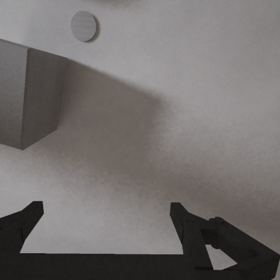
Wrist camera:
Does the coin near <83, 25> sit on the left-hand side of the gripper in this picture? Yes.
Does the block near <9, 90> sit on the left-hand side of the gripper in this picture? Yes.
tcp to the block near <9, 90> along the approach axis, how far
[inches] Roughly 0.7 inches ahead of the tips.
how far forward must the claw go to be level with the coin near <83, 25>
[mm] Roughly 67 millimeters.
